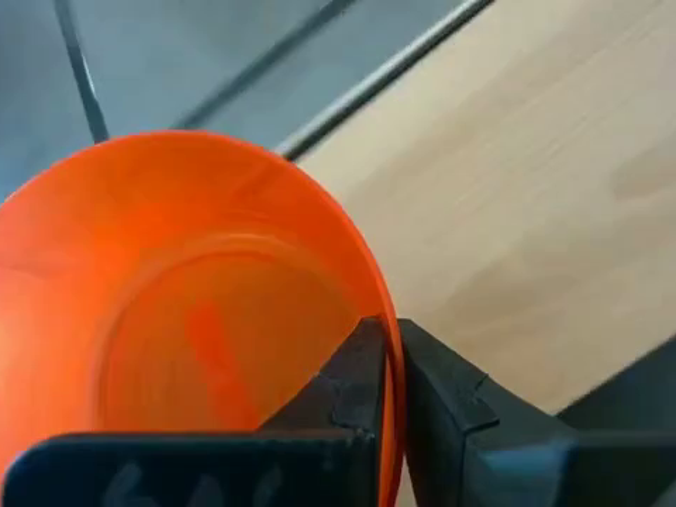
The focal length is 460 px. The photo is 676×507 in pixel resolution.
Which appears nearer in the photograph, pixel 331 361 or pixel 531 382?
pixel 331 361

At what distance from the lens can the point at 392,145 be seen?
261 mm

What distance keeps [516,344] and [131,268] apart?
167mm

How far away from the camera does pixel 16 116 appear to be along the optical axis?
2.225 m

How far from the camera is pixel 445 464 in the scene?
0.065 metres

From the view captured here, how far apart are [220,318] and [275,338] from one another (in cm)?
1.9

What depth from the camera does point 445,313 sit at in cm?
22.6

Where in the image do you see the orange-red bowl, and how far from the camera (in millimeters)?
(159, 295), 147 millimeters

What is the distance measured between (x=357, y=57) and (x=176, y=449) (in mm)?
1530

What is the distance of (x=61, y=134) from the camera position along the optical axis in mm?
2014

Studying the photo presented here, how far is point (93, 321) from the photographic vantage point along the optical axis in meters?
0.148

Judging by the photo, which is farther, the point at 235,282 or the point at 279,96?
the point at 279,96

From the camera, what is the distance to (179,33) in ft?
6.043

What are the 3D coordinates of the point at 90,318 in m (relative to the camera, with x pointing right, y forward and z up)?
(-0.080, 0.147, -0.021)

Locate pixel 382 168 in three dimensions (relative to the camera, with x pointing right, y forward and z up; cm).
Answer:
(2.5, 26.0, 4.8)

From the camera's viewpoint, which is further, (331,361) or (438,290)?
(438,290)

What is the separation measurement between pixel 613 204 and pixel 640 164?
2.3cm

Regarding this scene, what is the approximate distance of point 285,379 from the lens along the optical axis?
0.133 m
